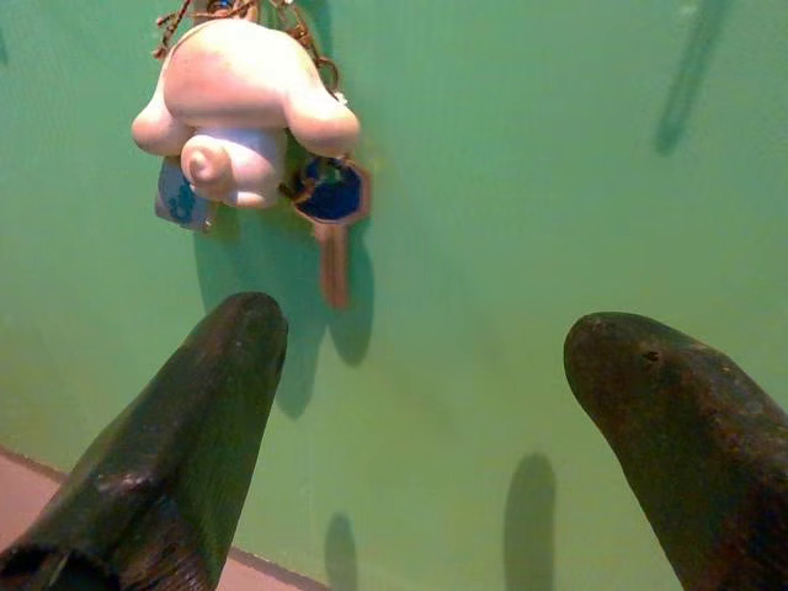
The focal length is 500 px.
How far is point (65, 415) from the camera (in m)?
0.272
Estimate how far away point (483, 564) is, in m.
0.196
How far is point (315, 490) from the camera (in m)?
0.218
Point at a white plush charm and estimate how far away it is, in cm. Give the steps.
Position in the image: (239, 80)
Endpoints: (190, 184), (302, 48)
Apparent size = √((302 - 190)² + (184 - 48)²) = 176 px
Physical size ≈ 4.2 cm
Depth = focal length × physical size / apparent size = 500 × 4.2 / 176 = 11.9 cm
